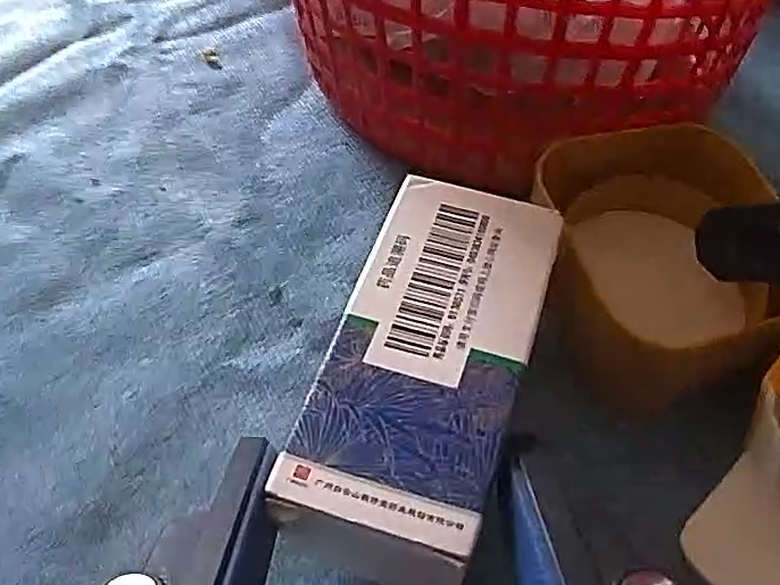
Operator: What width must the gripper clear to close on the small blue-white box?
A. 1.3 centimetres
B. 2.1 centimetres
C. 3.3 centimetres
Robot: C. 3.3 centimetres
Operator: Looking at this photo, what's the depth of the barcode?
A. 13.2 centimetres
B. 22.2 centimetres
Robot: A. 13.2 centimetres
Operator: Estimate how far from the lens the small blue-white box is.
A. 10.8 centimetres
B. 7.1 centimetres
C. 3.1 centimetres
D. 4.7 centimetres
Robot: A. 10.8 centimetres
